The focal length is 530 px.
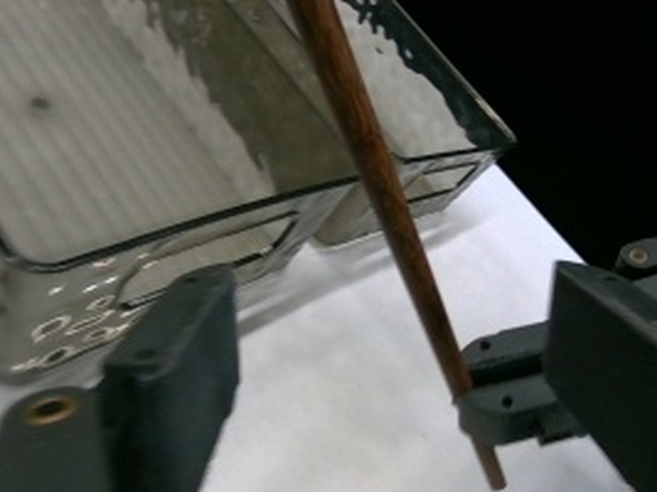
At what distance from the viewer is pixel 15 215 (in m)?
0.23

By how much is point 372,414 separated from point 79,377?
135 mm

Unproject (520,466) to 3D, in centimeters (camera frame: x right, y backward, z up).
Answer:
(10.9, -29.3, -12.5)

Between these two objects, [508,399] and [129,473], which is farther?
[508,399]

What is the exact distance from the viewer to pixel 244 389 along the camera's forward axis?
0.23 metres

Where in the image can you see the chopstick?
[372,175]

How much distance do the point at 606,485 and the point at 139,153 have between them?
339 mm

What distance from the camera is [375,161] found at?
0.08 meters

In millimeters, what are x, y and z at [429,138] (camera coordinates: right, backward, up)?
(79, -417, 84)

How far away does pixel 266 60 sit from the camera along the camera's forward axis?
272mm

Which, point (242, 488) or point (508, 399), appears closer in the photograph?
point (508, 399)

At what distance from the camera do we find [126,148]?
28.4cm

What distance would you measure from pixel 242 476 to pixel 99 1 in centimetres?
30.5

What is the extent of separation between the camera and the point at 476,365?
14.1 centimetres

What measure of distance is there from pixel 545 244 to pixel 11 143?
40.9cm

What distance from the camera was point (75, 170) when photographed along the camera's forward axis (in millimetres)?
258

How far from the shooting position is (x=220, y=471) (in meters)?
0.21

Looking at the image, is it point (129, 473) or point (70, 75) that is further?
point (70, 75)
